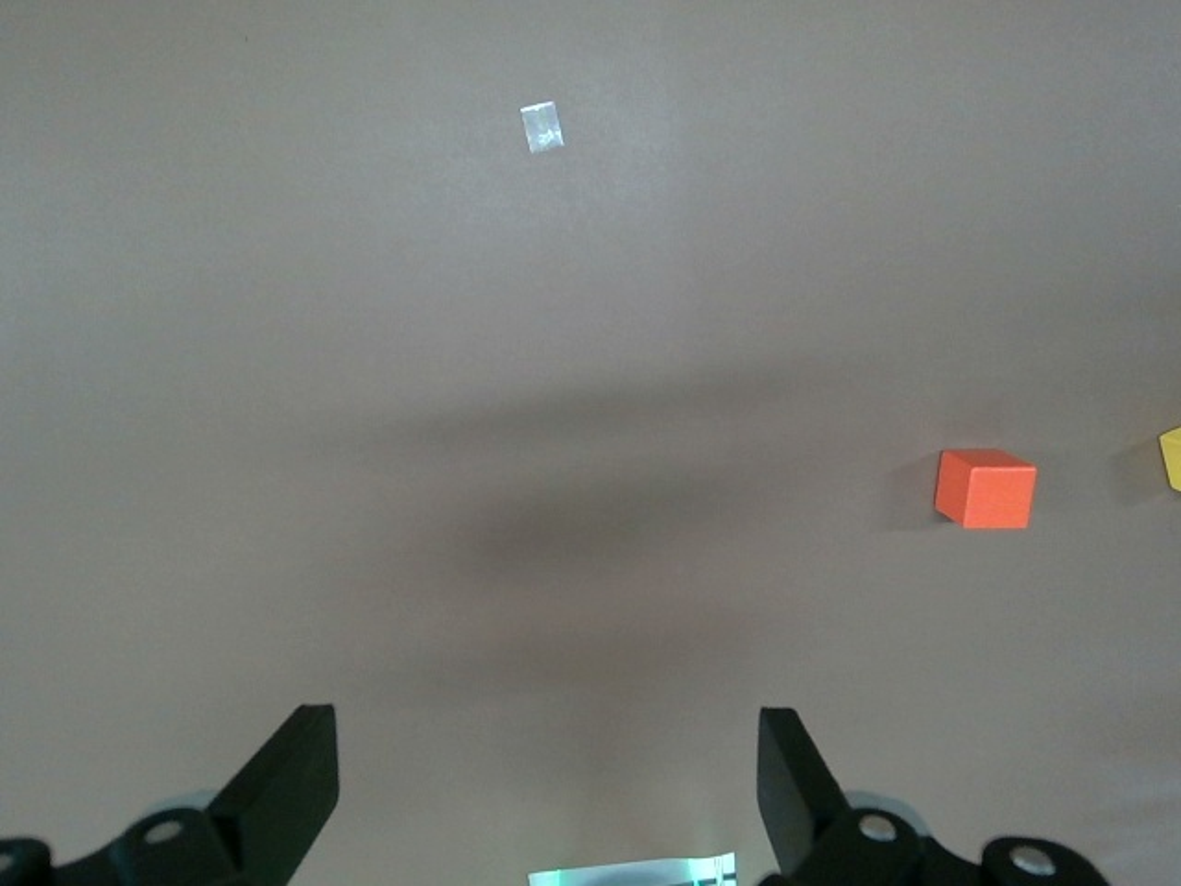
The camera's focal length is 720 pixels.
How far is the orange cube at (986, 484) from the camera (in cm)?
56.5
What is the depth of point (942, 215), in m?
0.52
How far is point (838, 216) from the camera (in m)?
0.52
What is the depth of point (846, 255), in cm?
52.3
